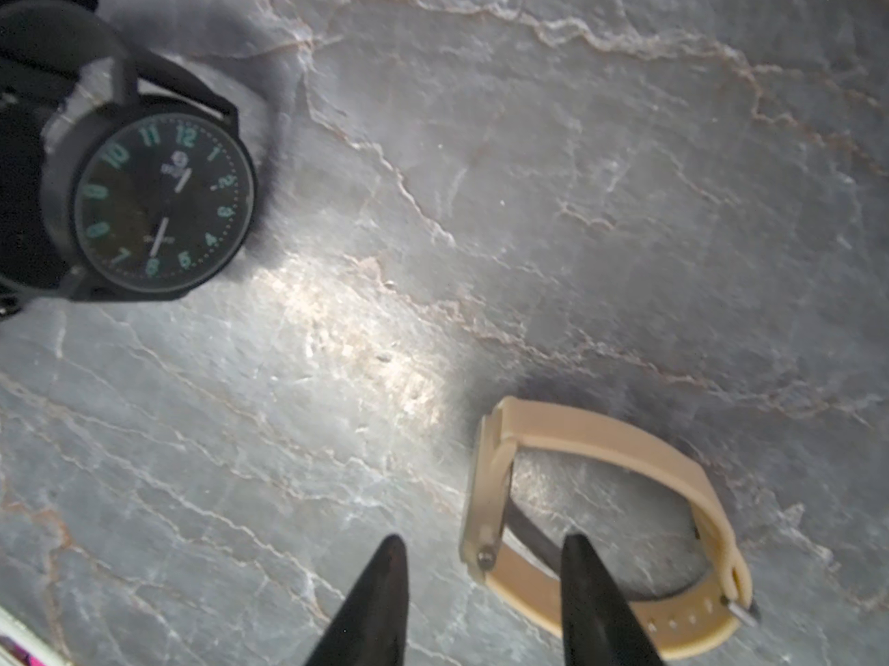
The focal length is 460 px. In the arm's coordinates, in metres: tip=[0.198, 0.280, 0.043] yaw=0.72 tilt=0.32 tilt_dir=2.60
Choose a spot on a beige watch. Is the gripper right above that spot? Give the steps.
Beige watch: pixel (688, 621)
Going straight down, the gripper lands at: (494, 481)
Gap right in the image ≈ 0.053 m
Gap up in the image ≈ -0.032 m
Image right, in the arm's axes = (cos(yaw), sin(yaw)) = (cos(0.72), sin(0.72)) = (0.752, 0.659)
Image up, in the arm's axes = (-sin(yaw), cos(yaw)) = (-0.659, 0.752)
Move = gap right × image right + gap up × image up = 0.053 × (0.752, 0.659) + (-0.032) × (-0.659, 0.752) = (0.061, 0.011) m
Goal = tip + move = (0.198, 0.280) + (0.061, 0.011) = (0.259, 0.291) m
Length of the move = √(0.061² + 0.011²) = 0.062 m
Lined up (within 0.02 m)? 0.062 ≥ 0.02, so no
